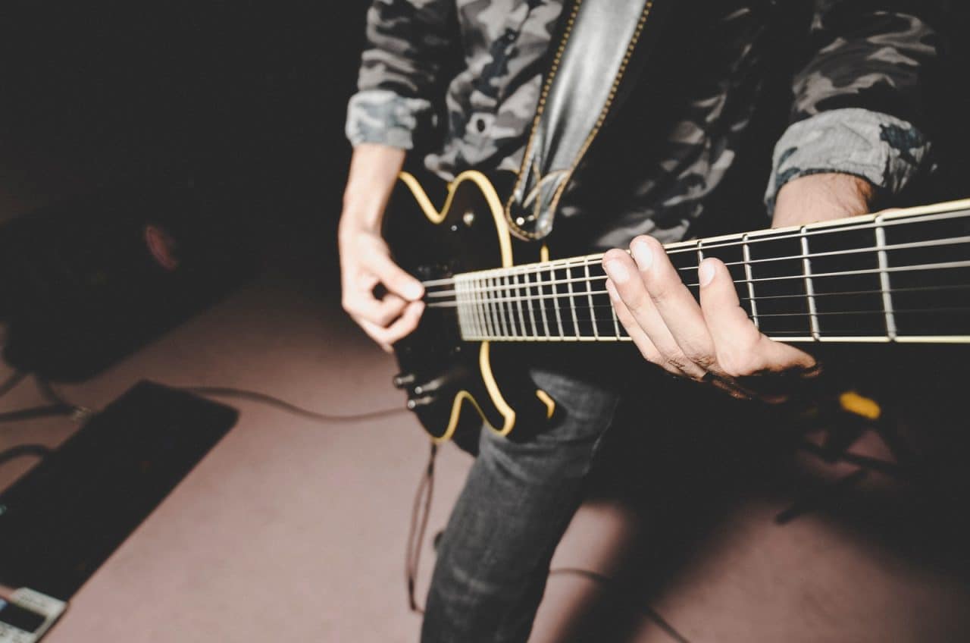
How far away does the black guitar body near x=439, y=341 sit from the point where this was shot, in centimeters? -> around 70.9 centimeters
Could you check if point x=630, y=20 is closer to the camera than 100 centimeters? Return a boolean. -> true
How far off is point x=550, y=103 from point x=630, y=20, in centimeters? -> around 10.3 centimeters
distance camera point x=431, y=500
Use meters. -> around 0.974 meters
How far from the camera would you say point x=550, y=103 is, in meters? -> around 0.589 meters
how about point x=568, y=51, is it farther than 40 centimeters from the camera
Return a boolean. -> true
